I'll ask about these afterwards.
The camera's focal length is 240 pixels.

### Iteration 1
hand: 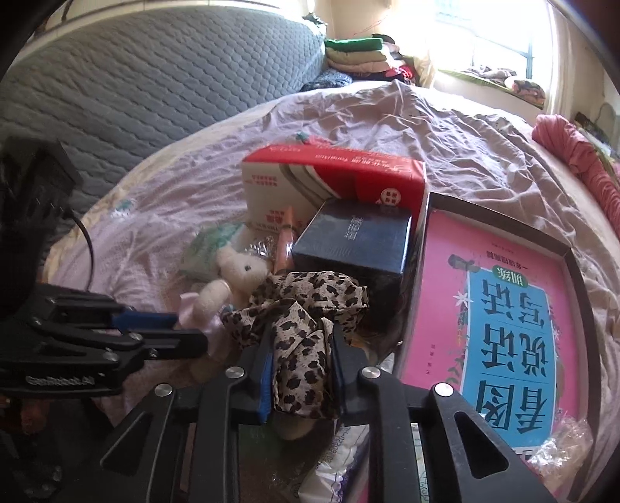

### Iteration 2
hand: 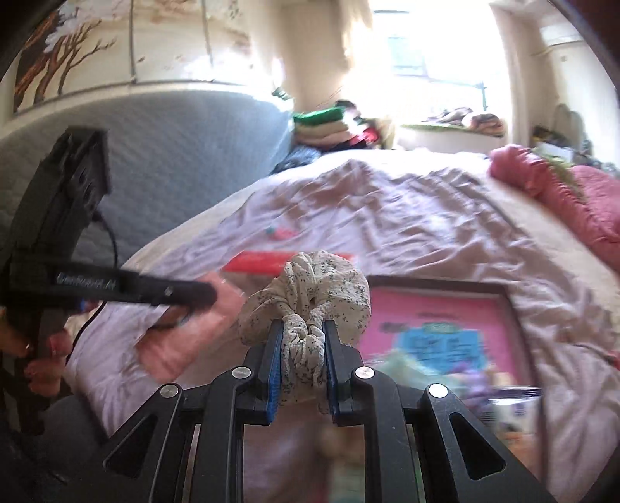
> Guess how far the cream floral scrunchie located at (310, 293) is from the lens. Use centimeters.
about 12.8cm
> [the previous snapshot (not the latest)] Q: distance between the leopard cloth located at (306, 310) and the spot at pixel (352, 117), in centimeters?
about 55.6cm
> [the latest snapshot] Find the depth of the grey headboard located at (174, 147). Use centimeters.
about 73.2cm
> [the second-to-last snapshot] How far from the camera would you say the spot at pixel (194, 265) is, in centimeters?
about 19.9cm
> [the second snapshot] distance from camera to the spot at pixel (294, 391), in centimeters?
about 10.6cm
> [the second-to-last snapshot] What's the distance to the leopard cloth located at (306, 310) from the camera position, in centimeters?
about 11.6cm
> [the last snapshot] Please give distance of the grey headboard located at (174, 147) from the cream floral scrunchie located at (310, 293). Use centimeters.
about 91.2cm
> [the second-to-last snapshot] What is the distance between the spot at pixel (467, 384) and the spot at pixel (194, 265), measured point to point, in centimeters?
about 24.3cm
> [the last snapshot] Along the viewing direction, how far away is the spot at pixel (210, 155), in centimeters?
about 91.9cm
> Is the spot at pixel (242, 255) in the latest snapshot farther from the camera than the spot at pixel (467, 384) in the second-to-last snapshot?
yes
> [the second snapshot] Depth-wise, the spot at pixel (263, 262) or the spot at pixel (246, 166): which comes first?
the spot at pixel (263, 262)
